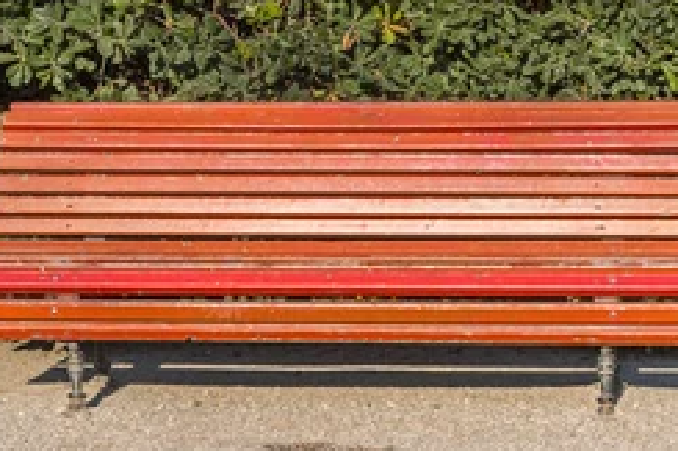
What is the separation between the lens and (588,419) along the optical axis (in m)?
6.20

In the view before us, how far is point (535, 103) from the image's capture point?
21.6 feet

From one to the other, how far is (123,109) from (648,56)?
1652mm

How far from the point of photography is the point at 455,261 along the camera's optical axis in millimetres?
6331

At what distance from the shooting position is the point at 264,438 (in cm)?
600

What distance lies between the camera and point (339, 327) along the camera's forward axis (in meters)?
6.07

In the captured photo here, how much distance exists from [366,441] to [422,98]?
1395mm

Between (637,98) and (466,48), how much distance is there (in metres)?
0.56

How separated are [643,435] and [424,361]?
1.11 metres

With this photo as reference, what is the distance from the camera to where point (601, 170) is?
6.41 metres

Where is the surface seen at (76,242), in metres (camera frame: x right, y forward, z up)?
(-0.80, 6.58, -0.05)

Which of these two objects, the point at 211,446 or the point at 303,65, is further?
the point at 303,65

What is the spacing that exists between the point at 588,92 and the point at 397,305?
3.94ft

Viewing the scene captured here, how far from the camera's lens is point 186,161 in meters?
6.59

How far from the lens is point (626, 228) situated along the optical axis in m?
6.38

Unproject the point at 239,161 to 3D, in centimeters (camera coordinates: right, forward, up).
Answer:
(-30, 659, 19)

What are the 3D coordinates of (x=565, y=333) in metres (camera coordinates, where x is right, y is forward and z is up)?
(0.62, 5.98, -0.30)

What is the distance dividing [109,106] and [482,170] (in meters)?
1.18

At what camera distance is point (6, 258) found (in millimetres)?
6395
